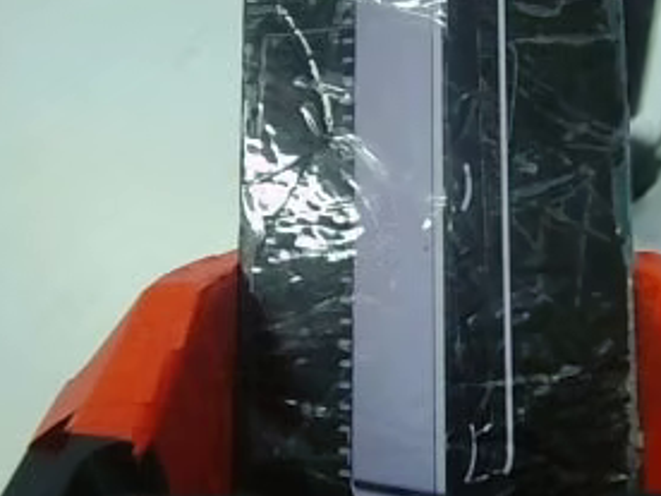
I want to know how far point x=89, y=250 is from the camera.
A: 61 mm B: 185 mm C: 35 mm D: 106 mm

B

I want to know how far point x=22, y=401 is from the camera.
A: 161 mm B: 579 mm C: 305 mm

A

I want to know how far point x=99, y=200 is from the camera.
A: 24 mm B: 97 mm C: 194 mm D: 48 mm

C

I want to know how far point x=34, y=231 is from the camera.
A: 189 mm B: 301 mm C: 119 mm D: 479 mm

A

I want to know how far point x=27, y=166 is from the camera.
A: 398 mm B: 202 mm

B

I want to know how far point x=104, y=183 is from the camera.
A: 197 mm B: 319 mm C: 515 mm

A

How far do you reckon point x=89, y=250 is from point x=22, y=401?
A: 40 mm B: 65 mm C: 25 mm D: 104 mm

A

